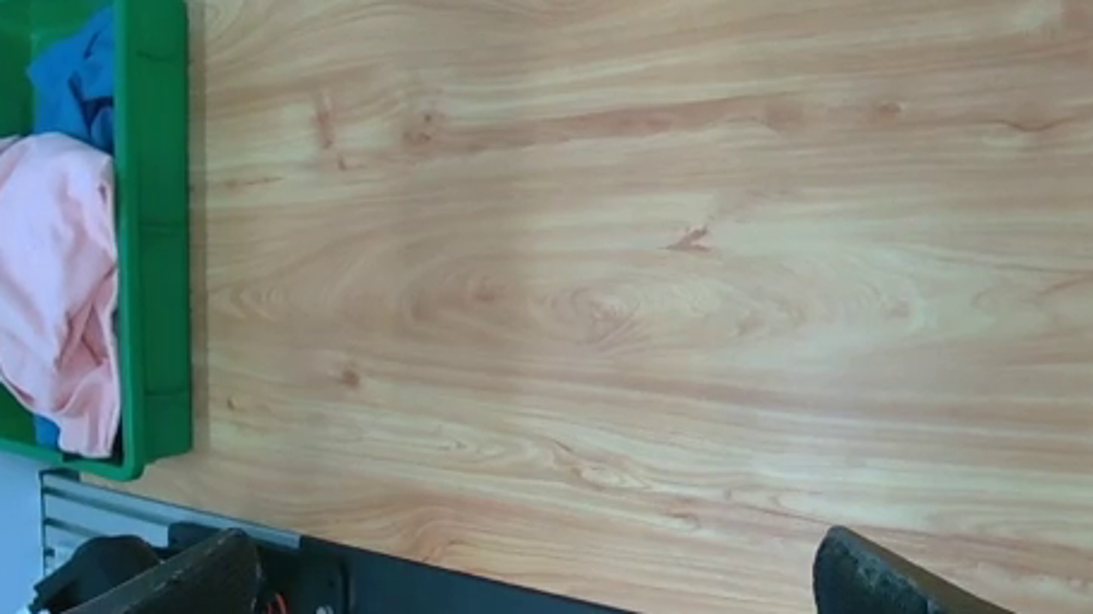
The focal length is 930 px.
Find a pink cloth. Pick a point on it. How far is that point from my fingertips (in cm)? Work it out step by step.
Where the fingertips would meet: pixel (536, 545), depth ≈ 14.9 cm
Pink cloth: pixel (22, 255), depth ≈ 69.0 cm
Forward = object depth − fingertip depth = 69.0 − 14.9 = 54.1 cm
Right of the fingertips ≈ -38.9 cm
Down from the fingertips ≈ -14.2 cm
Straight-line distance = √(forward² + right² + down²) = √(54.1² + (-38.9)² + (-14.2)²) = 68.1 cm
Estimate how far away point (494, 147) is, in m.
0.542
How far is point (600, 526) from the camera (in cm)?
52.7
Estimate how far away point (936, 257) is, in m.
0.411
